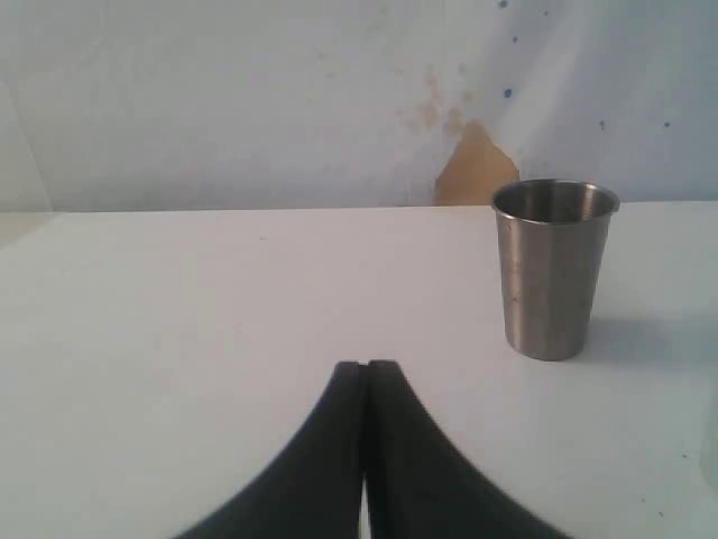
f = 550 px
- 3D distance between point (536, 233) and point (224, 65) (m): 0.496
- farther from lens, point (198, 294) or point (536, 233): point (198, 294)
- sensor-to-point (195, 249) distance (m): 0.663
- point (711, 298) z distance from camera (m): 0.491
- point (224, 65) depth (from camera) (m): 0.712
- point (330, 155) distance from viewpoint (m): 0.753
